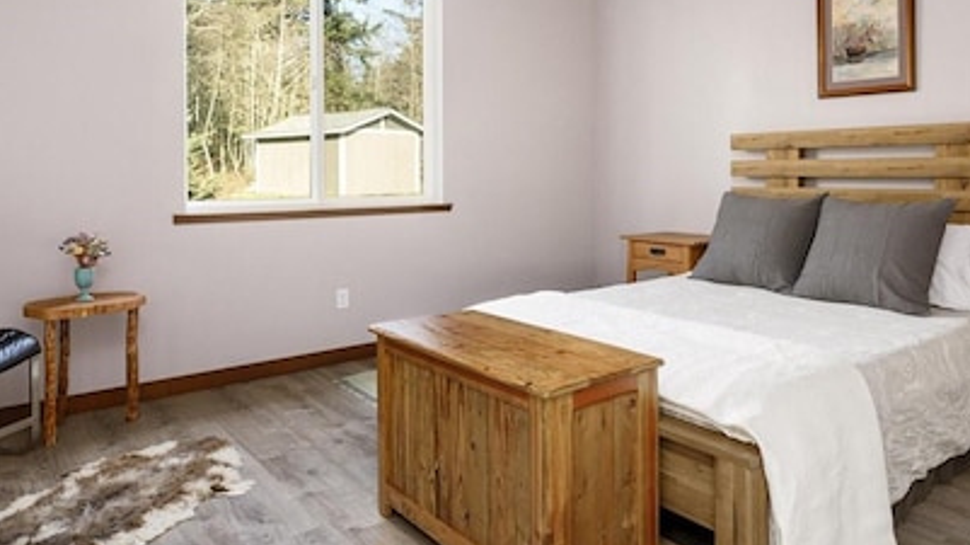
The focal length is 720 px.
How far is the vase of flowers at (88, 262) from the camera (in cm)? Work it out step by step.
Opposite edges: (84, 231), (84, 301)
Real span: about 29.5 cm
Apparent span = 301 - 231 = 70 px
Distance = focal length * real span / apparent span = 720 * 29.5 / 70 = 303.4 cm
